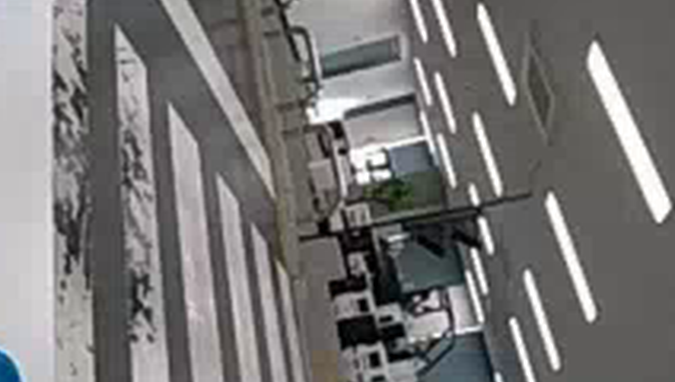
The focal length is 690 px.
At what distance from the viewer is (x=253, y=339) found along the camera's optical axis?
472.5 cm

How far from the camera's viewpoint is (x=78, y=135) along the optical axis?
2.58m

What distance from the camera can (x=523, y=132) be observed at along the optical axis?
7.37 metres

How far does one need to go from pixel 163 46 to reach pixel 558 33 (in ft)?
10.41

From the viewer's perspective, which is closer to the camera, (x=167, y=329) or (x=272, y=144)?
(x=167, y=329)

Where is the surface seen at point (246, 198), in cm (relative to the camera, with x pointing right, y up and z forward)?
(-77.6, -6.7, 575.7)

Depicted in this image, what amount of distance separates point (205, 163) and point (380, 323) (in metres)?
5.86

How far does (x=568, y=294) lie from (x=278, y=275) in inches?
119.05

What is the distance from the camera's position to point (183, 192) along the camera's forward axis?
12.706ft

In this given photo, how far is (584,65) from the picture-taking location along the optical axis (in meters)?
5.30

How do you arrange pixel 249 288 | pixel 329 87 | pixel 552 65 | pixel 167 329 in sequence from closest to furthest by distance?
1. pixel 167 329
2. pixel 249 288
3. pixel 552 65
4. pixel 329 87

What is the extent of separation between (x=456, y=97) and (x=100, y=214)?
668.8 centimetres

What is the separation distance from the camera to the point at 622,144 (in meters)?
4.81

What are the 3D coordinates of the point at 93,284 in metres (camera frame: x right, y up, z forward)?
(-0.894, -0.345, 2.434)

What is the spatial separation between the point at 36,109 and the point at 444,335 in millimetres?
10846

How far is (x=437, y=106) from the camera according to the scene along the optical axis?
28.841ft

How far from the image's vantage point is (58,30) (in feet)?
8.60

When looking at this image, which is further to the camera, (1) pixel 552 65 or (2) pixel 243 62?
(2) pixel 243 62

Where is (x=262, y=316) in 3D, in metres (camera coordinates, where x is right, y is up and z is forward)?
(-0.581, -0.954, 5.214)

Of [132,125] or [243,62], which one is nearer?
[132,125]

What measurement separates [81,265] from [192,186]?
5.911 ft

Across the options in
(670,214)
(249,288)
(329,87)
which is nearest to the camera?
(670,214)

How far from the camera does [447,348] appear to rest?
11070mm
